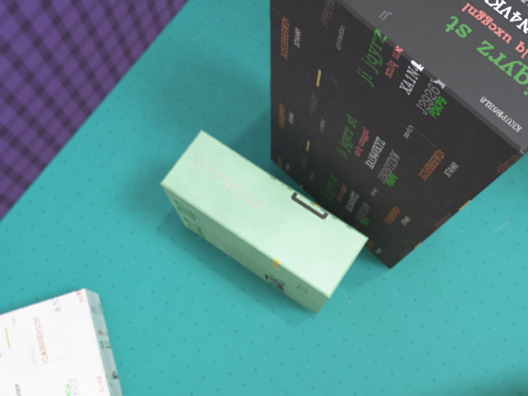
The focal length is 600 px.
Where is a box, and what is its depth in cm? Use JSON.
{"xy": [261, 222], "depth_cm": 24.0}
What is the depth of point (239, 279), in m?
0.309
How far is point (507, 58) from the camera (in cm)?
15.1
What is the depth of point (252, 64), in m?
0.343
